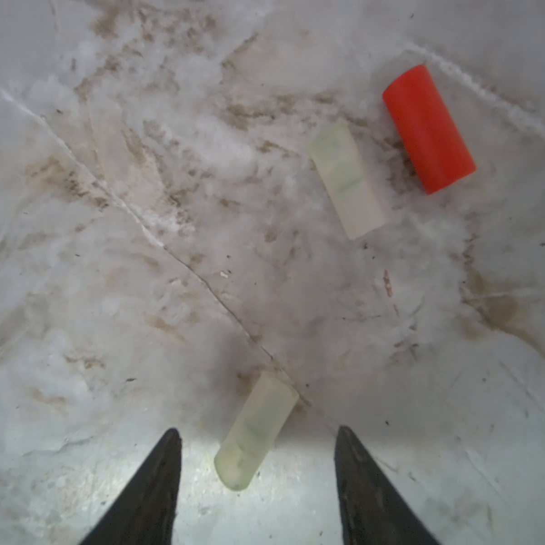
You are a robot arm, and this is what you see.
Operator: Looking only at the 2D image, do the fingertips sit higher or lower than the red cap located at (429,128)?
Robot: lower
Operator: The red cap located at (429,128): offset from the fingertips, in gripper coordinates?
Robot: right: 5.8 cm, up: 8.1 cm, forward: 4.8 cm
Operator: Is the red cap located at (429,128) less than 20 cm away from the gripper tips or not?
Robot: yes
